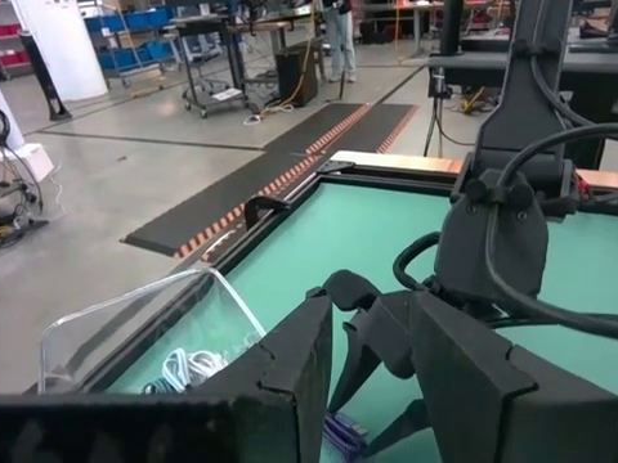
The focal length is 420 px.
### Note to self: check how much farther point 232,111 is from the camera than point 458,279. Measure in metres. Number only.
4.62

### How far is point 425,328 from where the picture was taken in metres? Number only.
0.09

### how far apart point 152,314 and point 74,66
Measure in metres. Number only.
6.34

### Given point 152,314 and point 308,149, return the one farther from the camera.
point 308,149

### Checking: how far is point 74,66 from my camera right now in metres? Number only.
5.65

### is point 182,157 further away than 5 meters from cam
Answer yes or no.
no

### how far between point 458,279 and point 308,149
Measure in metres. Number only.
3.35

### What is the Euclidean distance between point 182,157 and point 425,328 in metres? Number only.
3.90

